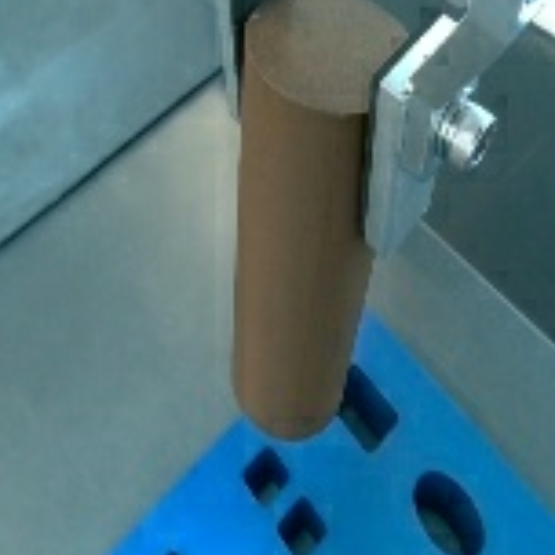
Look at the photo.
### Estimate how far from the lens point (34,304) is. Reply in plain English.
Seen from the camera, point (34,304) lies at a depth of 47.7 centimeters.

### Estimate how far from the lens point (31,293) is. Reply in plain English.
Seen from the camera, point (31,293) lies at a depth of 48.3 centimeters.

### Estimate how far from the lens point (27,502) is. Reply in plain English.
Seen from the camera, point (27,502) lies at a depth of 40.3 centimeters.

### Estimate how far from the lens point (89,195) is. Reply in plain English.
Seen from the camera, point (89,195) lies at a depth of 52.8 centimeters.

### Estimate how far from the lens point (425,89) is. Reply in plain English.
Seen from the camera, point (425,89) lies at a depth of 10.9 centimeters.

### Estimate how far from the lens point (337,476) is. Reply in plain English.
Seen from the camera, point (337,476) lies at a depth of 34.7 centimeters.

